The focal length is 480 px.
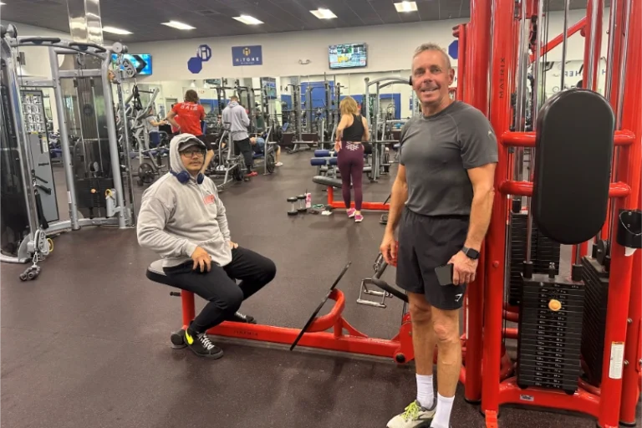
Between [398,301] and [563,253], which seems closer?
[398,301]

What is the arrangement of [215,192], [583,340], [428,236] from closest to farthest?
1. [428,236]
2. [583,340]
3. [215,192]

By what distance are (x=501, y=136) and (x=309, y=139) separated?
1228 cm

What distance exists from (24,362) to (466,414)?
227 cm

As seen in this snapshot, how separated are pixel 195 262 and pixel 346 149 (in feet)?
10.2

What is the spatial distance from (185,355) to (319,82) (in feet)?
41.1

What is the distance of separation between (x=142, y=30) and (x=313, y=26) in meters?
4.82

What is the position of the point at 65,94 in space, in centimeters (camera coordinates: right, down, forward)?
(-276, -130, 516)

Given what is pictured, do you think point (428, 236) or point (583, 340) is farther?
point (583, 340)

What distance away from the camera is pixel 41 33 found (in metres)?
12.9

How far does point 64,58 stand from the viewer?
202 inches

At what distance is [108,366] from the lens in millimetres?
2488

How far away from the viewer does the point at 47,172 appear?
5.11 m

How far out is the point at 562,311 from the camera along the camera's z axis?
5.90 feet

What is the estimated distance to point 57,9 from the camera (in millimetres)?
10688

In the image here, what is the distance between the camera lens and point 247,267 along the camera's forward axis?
104 inches

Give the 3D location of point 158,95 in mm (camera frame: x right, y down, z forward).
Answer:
(-5341, -3886, 15688)

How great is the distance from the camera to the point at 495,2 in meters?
1.63

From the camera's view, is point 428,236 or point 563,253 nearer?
point 428,236

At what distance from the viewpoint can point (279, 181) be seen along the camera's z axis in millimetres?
8648

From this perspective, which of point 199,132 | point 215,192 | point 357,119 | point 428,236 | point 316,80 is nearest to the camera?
point 428,236

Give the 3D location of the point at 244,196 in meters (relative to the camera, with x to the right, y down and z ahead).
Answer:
(-1.17, -0.26, 7.29)

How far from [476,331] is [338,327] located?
2.66 ft
